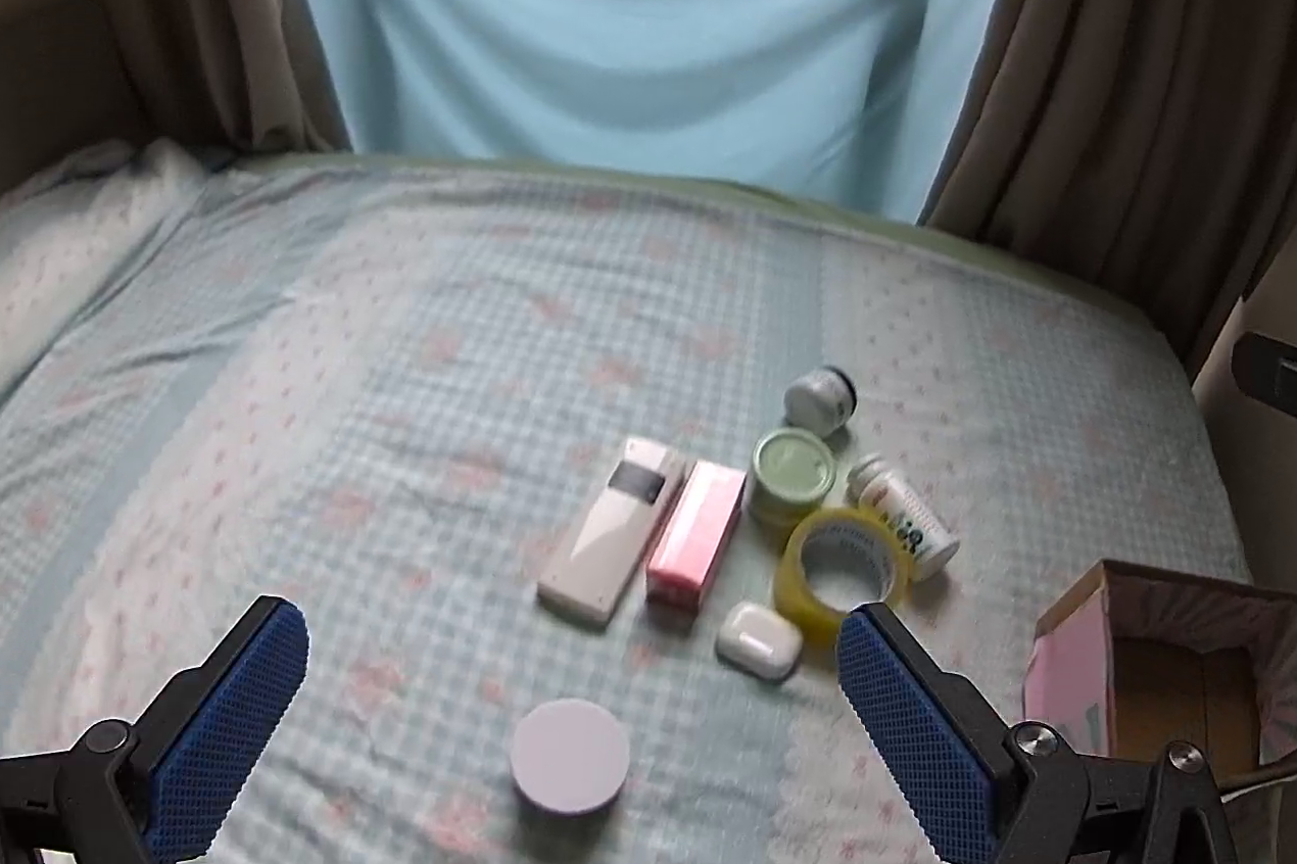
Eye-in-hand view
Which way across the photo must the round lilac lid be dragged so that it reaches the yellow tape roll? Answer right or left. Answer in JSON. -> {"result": "right"}
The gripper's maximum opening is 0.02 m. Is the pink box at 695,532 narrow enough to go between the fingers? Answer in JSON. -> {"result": false}
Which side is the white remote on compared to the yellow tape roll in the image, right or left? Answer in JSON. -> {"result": "left"}
